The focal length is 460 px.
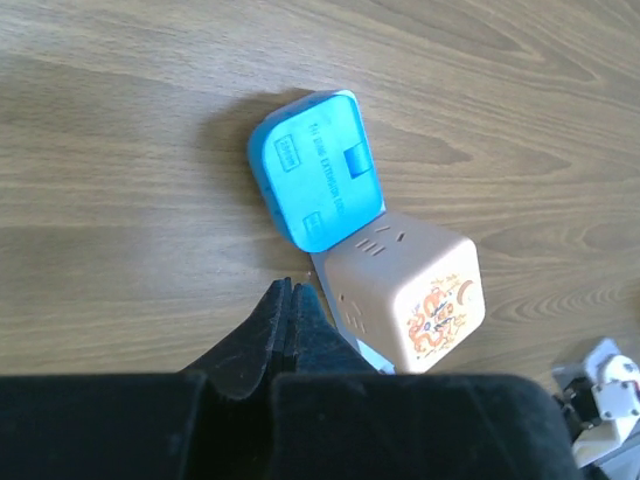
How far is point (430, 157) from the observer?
305mm

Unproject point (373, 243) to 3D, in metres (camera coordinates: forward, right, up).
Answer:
(0.218, 0.025, -0.002)

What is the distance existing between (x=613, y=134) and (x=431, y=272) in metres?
0.345

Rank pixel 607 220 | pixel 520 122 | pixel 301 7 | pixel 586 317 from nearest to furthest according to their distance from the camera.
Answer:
pixel 301 7
pixel 520 122
pixel 607 220
pixel 586 317

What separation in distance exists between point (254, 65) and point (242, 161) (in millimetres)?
47

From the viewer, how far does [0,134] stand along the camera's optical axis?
0.569ft

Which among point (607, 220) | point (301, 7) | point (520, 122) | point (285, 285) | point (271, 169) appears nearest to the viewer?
point (285, 285)

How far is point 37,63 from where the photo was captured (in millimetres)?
174

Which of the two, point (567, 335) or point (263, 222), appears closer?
point (263, 222)

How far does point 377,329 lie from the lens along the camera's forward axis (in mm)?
208

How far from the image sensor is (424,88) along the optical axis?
0.937 feet

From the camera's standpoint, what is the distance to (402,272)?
194mm

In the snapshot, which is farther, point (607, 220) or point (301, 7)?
point (607, 220)

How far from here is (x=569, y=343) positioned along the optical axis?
502 mm

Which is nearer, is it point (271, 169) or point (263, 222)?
point (271, 169)

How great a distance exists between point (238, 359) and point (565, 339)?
50.2 cm

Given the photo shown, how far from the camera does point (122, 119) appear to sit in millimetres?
196

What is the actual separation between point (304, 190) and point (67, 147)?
0.101 meters

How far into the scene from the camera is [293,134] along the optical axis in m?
0.195

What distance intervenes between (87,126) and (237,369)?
15.6 centimetres

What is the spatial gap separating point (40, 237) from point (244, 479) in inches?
6.81

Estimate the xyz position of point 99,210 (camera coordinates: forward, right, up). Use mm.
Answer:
(201, -98, 13)

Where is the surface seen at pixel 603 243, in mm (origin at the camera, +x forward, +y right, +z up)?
(478, 295, -4)
